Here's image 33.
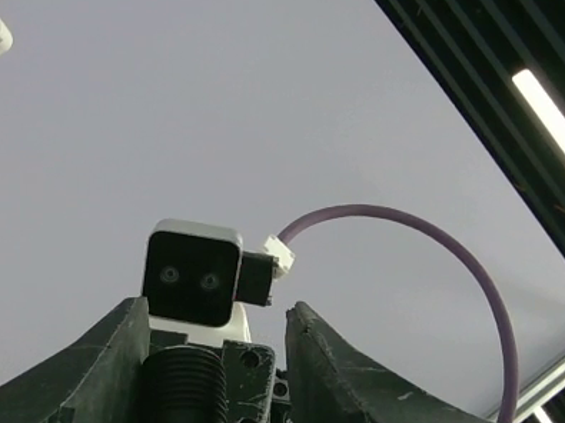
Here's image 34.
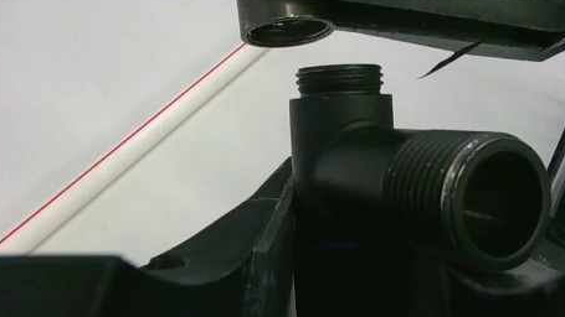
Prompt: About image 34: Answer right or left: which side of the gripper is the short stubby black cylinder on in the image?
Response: right

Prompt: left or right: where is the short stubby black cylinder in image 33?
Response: left

